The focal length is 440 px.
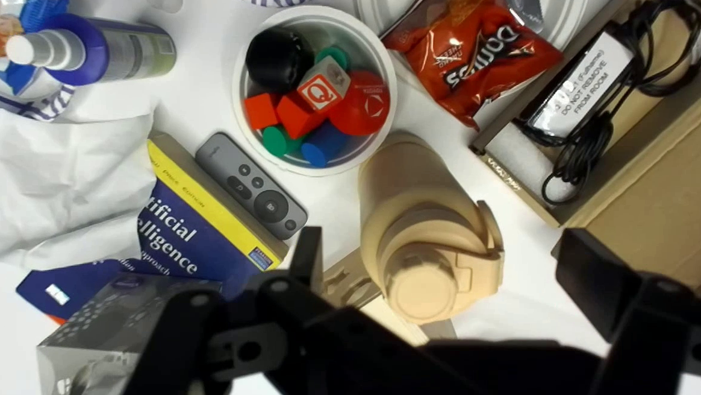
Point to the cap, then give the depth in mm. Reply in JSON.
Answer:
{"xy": [423, 289], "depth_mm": 244}

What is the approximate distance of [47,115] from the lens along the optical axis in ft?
1.498

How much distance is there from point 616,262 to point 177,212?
1.394ft

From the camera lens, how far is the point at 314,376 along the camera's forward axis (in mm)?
98

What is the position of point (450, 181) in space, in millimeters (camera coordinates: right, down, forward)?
(71, -11, 315)

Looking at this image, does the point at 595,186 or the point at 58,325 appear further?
the point at 58,325

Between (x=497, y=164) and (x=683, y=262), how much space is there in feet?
0.619

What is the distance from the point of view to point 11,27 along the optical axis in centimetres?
39.9

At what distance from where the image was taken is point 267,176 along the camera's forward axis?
1.610 ft

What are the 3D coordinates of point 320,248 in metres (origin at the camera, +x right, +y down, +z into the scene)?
(-0.010, 0.017, 0.147)

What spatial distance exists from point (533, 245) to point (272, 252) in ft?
0.992

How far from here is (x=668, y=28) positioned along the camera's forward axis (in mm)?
435

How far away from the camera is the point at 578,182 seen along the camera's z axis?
1.535 ft

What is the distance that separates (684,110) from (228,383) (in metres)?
0.487

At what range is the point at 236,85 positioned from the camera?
41.1cm

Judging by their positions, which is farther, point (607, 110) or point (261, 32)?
point (607, 110)

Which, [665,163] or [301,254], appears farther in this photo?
[665,163]

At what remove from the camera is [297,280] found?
0.120 meters

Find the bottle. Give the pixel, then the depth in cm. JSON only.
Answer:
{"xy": [411, 177], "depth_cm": 31.7}
